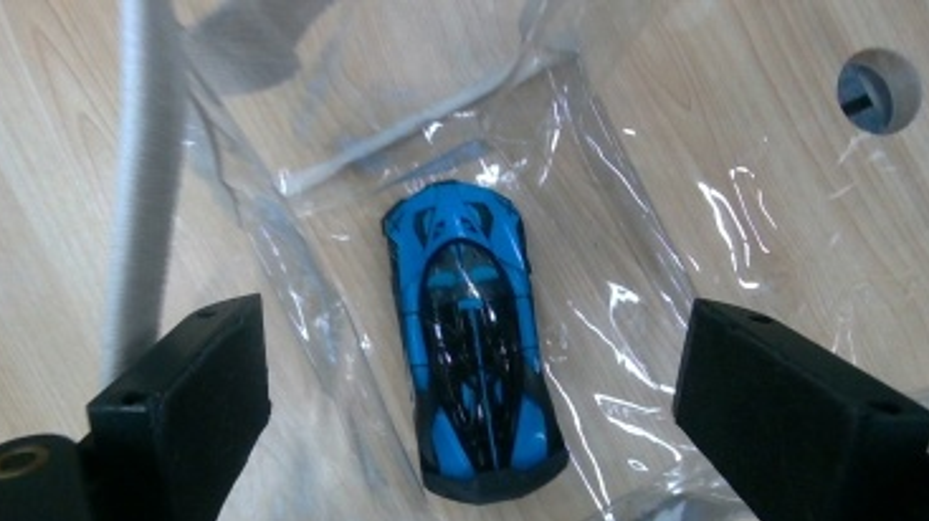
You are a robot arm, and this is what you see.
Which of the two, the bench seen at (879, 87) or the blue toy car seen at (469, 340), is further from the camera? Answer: The bench
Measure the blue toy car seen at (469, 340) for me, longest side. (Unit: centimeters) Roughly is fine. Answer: 15 centimeters
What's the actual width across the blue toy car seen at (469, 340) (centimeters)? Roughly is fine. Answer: 6 centimeters
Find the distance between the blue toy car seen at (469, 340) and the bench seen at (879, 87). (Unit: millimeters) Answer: 280 millimeters
